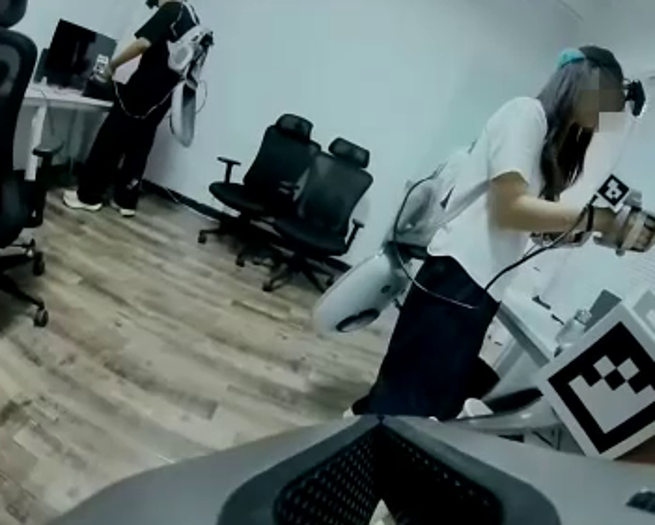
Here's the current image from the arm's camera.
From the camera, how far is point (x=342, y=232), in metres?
2.318 m
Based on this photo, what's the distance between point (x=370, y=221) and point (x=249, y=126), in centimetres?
135.3 cm
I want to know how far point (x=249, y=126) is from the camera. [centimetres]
235.2 cm
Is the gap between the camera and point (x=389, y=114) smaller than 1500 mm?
Nope
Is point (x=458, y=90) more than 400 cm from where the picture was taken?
Nope
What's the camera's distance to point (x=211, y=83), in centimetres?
224.6 cm
